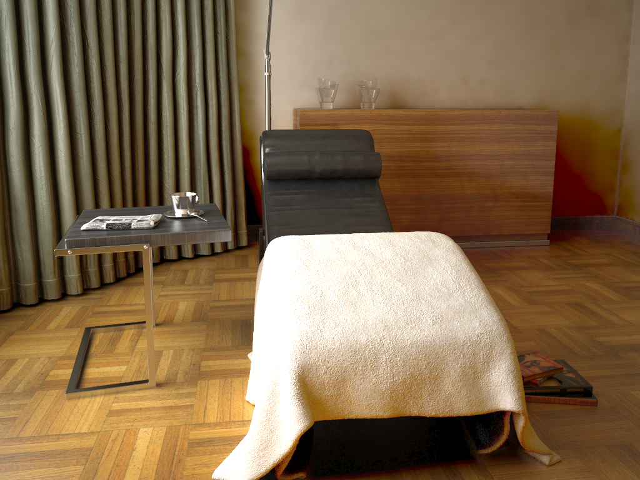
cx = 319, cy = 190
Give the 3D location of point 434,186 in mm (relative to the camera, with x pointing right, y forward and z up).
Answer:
(728, 3503, 24)

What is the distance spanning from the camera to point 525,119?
352cm

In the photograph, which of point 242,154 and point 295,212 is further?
point 242,154

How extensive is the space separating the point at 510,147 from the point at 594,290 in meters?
1.08

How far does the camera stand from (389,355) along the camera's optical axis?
4.44 feet

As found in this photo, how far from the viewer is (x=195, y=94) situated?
3231 millimetres

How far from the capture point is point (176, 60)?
123 inches

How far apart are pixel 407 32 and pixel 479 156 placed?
99 centimetres

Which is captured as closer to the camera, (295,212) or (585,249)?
(295,212)

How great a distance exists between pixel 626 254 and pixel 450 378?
266 cm

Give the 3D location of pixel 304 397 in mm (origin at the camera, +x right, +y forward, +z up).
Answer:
(-37, 1293, -484)

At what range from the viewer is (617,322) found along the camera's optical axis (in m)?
2.39

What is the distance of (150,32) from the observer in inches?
117

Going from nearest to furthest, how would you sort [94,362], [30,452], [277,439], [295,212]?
1. [277,439]
2. [30,452]
3. [94,362]
4. [295,212]

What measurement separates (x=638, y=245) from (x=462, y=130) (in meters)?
1.45

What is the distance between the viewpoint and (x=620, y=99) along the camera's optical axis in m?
4.06

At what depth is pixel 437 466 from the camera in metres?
1.45

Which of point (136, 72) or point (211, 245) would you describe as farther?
point (211, 245)

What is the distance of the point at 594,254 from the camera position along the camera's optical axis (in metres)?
3.46

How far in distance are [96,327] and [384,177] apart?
1885 mm

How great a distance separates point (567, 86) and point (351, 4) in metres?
1.68

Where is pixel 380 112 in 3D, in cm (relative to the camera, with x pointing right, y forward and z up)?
(37, 338, 47)

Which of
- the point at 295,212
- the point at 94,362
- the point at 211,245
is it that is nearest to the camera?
the point at 94,362
